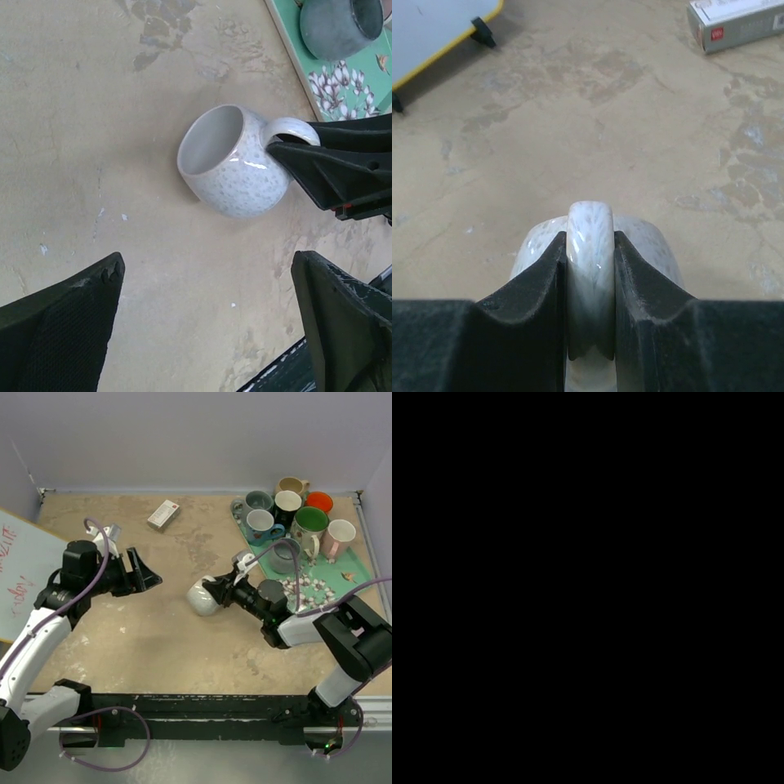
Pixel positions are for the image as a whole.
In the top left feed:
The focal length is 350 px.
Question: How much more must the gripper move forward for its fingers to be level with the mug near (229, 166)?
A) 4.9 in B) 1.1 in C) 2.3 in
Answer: A)

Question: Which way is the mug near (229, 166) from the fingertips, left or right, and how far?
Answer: Right: 0.2 in

